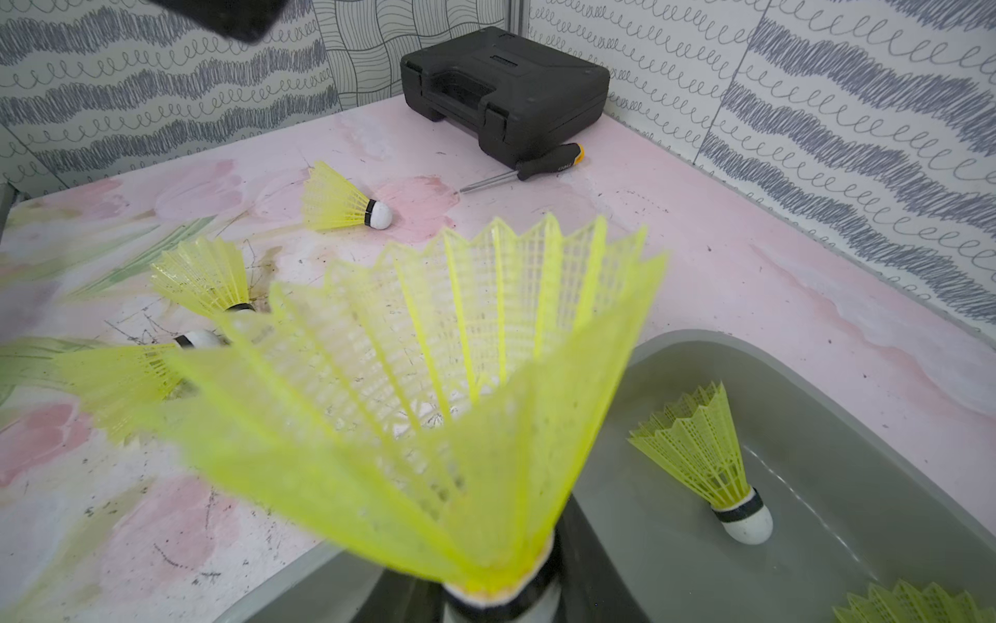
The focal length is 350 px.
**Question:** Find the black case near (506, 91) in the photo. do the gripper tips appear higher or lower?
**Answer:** The gripper tips are lower in the photo.

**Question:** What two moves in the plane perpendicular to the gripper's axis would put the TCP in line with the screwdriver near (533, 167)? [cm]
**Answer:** Go 4 centimeters right and 4 centimeters up.

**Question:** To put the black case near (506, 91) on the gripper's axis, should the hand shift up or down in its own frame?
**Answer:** It's up in the gripper's frame.

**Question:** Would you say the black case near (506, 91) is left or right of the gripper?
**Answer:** Right, that's it.

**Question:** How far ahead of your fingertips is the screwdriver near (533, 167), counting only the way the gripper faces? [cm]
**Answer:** Looks like 37 centimeters.

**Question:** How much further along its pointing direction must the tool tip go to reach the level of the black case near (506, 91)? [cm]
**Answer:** About 41 centimeters, forward only.

